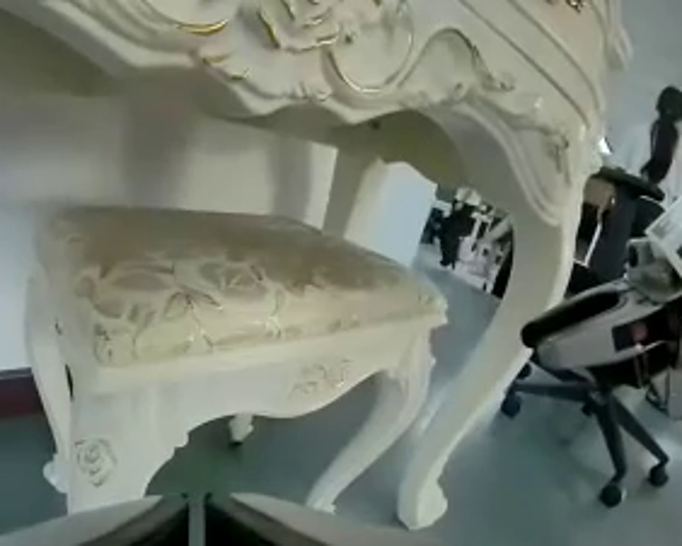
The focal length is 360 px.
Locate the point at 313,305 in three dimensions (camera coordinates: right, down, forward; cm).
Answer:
(-1.9, 2.2, 26.0)

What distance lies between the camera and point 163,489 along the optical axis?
458 millimetres

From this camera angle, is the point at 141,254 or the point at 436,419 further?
the point at 436,419

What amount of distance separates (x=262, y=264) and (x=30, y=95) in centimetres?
38.9

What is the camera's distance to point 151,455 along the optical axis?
180mm

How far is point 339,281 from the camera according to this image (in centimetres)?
29.6

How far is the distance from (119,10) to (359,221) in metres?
0.604

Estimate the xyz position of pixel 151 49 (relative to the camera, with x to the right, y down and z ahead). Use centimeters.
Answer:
(-5.5, -7.7, 10.2)

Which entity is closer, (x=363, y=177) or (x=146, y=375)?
(x=146, y=375)

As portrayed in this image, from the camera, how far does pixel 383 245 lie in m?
0.983

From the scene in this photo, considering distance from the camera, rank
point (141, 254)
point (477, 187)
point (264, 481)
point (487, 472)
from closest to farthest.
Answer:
point (141, 254), point (477, 187), point (264, 481), point (487, 472)

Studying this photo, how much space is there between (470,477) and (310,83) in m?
0.868

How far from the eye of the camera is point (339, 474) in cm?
44.7

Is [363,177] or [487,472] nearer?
[363,177]

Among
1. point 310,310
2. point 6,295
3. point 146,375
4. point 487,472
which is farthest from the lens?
point 487,472

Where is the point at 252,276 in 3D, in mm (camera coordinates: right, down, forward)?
(-56, 2, 238)

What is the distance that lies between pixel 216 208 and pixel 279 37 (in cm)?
51.8

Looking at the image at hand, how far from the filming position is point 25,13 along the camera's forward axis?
0.076 m

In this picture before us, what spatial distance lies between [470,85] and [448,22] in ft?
0.127

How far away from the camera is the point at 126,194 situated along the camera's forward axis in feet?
1.566

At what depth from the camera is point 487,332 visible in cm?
51.5

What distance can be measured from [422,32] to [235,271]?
17.3 centimetres

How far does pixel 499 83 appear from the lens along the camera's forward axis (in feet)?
0.790
